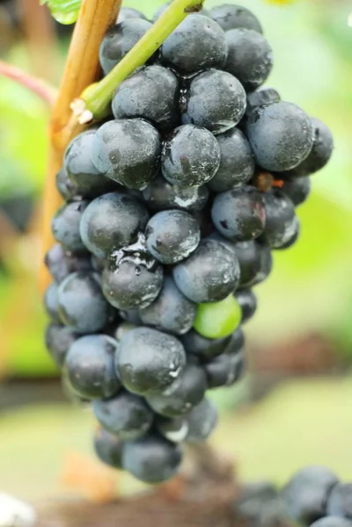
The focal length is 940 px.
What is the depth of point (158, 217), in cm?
20.4
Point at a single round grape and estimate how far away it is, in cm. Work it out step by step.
Location: (127, 152)
Endpoints: (101, 126), (152, 177)
Size in the image = sqrt((152 - 101)^2 + (177 - 126)^2) = 72 px
True size ≈ 1.5 cm
Depth = focal length * true size / size in the image = 940 * 1.5 / 72 = 19.6 cm
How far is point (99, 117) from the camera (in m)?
0.208
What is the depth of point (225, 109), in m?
0.195
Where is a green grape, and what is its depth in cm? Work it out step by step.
Location: (218, 318)
Endpoints: (194, 328), (239, 307)
Size in the image = sqrt((239 - 194)^2 + (328 - 307)^2) = 50 px
True size ≈ 1.1 cm
Depth = focal length * true size / size in the image = 940 * 1.1 / 50 = 20.7 cm
